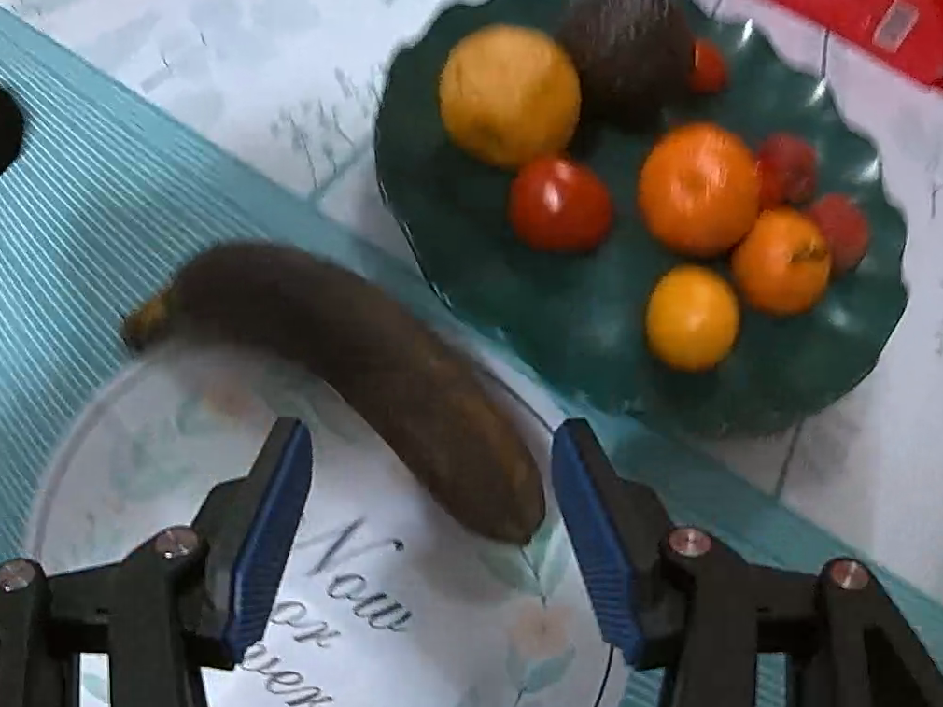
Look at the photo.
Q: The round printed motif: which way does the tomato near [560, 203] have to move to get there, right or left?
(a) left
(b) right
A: a
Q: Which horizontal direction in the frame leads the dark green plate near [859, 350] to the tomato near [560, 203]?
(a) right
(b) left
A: b
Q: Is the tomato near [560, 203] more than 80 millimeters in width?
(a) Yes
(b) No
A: b
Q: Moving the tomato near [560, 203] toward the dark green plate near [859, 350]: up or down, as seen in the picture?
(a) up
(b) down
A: b
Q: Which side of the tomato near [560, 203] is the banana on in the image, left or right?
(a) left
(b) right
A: a
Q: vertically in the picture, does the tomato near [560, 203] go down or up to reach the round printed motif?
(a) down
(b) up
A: a
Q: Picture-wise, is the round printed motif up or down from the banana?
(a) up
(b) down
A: b
